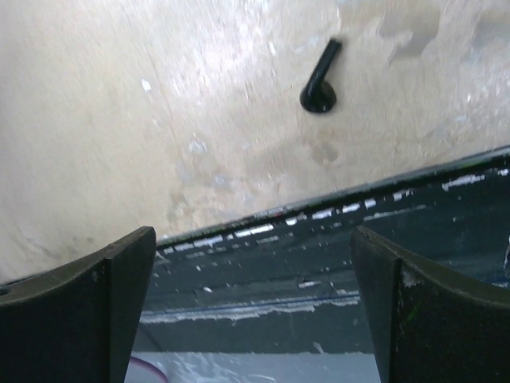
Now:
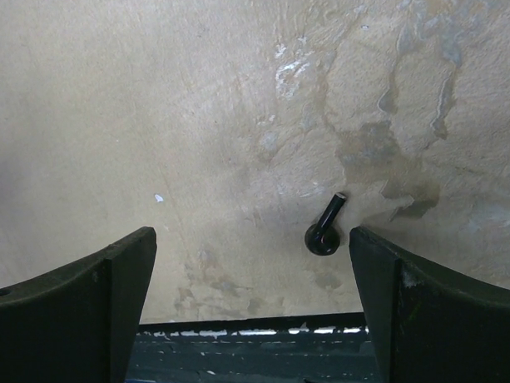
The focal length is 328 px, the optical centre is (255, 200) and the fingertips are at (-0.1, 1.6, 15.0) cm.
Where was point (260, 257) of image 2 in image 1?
[254, 137]
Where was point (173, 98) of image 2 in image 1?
out of view
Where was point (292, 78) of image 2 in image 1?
out of view
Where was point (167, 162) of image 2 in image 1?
[153, 37]
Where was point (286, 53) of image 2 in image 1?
out of view
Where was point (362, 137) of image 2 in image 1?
out of view
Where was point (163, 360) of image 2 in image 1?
[158, 284]
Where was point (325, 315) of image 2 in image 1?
[323, 196]
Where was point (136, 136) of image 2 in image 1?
[118, 9]
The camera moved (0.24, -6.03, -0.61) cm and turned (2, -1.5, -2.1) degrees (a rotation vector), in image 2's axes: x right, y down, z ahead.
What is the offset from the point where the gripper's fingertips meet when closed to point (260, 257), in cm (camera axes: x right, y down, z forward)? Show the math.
Match in image 1: (254, 137)
Lens distortion: small
Without the rotation = (254, 137) rotated by (-2, 1.5, 2.1) degrees = (265, 149)
Shift in y = 149 - 257 = -108 px
Pixels from centre = 149 - 200 = -51 px
Depth = (focal length * move down - pixels from centre * move ahead) / shift = (328 * (-6.03) - (-51) * (-0.61)) / (-108) = (-1977.84 - 31.11) / (-108) = -2008.95 / (-108) = 18.6 cm
Right of the camera = (x - centre x) * depth / focal length = (260 - 255) * 18.6 / 328 = 0.3 cm
Down from the camera = (y - centre y) * depth / focal length = (257 - 200) * 18.6 / 328 = 3.2 cm
From the fingertips = (right, down, depth) - fingertips = (0.3, 3.2, 18.6) - (-0.1, 1.6, 15.0) = (0.4, 1.6, 3.6) cm
Between the fingers? no
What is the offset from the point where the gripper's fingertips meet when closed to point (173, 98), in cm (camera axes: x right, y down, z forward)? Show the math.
Match in image 1: out of view, so can't triangulate
Depth ~ 16.0 cm
Right of the camera = (x - centre x) * depth / focal length = (173 - 255) * 16.0 / 328 = -4.0 cm
Down from the camera = (y - centre y) * depth / focal length = (98 - 200) * 16.0 / 328 = -5.0 cm
From the fingertips = (right, down, depth) - fingertips = (-4.0, -5.0, 16.0) - (-0.1, 1.6, 15.0) = (-3.9, -6.6, 1.0) cm
Between the fingers? no
